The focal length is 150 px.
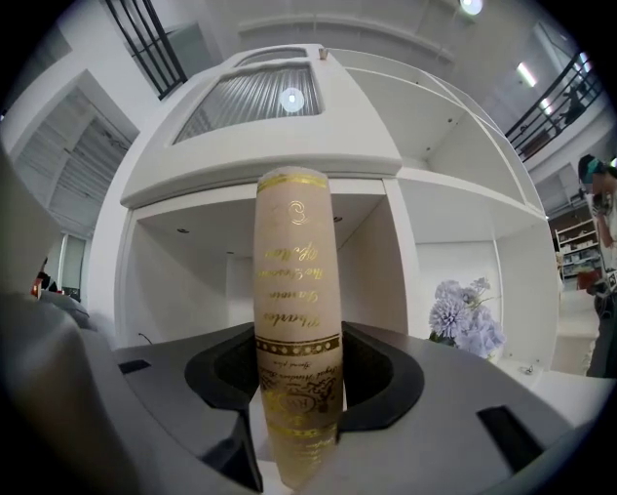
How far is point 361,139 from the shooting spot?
99mm

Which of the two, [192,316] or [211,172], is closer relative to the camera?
[211,172]

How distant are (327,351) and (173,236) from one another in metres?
0.22

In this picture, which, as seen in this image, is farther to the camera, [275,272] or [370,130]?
[370,130]

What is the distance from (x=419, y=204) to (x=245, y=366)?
0.717ft

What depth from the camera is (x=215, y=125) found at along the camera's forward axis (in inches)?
4.63

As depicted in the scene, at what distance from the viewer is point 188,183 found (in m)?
0.10

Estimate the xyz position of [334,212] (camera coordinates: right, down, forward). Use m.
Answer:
(0.025, -0.033, 0.135)

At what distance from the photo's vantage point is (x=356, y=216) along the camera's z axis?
0.464 feet

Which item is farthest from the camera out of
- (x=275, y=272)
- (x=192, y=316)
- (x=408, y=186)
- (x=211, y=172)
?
(x=192, y=316)

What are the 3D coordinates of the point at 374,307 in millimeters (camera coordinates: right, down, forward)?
(63, 57, 128)

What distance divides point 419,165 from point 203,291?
28.11 inches

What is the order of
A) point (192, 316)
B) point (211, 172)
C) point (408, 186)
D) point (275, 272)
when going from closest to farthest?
1. point (275, 272)
2. point (211, 172)
3. point (408, 186)
4. point (192, 316)

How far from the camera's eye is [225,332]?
68 mm

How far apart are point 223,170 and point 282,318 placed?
0.366ft

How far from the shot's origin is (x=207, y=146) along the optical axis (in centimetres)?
10.1

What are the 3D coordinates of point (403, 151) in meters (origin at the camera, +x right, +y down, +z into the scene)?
(0.318, -0.323, 0.395)

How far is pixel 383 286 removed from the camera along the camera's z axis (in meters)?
0.11

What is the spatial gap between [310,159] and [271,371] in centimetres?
13.3

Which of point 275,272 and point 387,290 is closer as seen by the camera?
point 275,272

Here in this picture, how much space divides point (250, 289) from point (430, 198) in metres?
0.35

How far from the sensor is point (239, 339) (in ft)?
0.21

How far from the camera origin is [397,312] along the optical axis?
0.10 m
